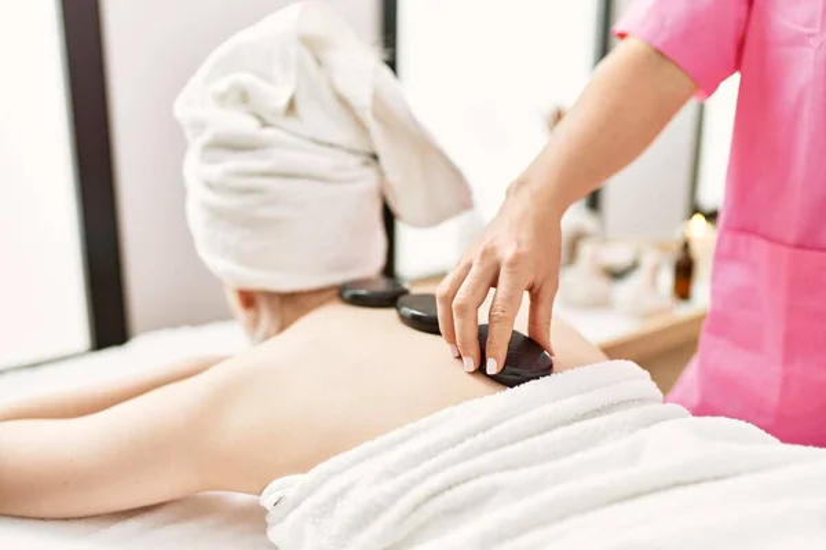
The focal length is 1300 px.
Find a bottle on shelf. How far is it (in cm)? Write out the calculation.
Location: (684, 272)
Endpoints: (682, 299), (686, 239)
Span in the image = sqrt((686 - 682)^2 + (299 - 239)^2) = 60 px
Real span ≈ 10.2 cm
Distance from the camera = focal length * real span / span in the image = 1300 * 10.2 / 60 = 221.0 cm
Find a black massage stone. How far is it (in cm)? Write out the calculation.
Location: (518, 360)
Endpoints: (479, 348), (552, 370)
Span in the image = sqrt((552 - 479)^2 + (370 - 348)^2) = 76 px
Real span ≈ 6.8 cm
Distance from the camera = focal length * real span / span in the image = 1300 * 6.8 / 76 = 116.3 cm
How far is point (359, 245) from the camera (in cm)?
143.6
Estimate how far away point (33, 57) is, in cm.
164.4
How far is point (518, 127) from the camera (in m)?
2.167
